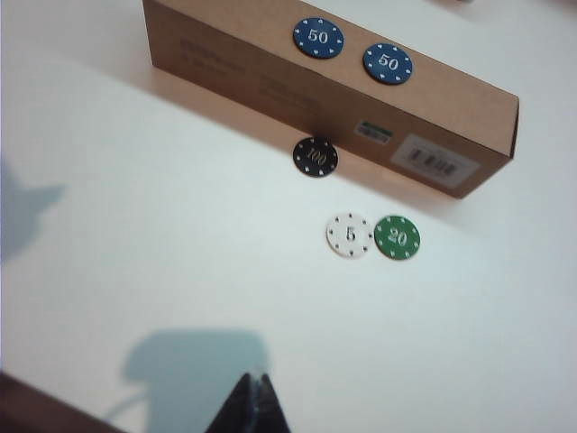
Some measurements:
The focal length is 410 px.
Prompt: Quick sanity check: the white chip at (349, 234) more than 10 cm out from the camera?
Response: yes

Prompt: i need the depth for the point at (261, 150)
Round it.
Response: The point at (261, 150) appears at a camera distance of 34 cm.

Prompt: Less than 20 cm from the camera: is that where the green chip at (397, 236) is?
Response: no

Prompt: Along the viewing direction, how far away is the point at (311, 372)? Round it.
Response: From the lens, the point at (311, 372) is about 28 cm away.

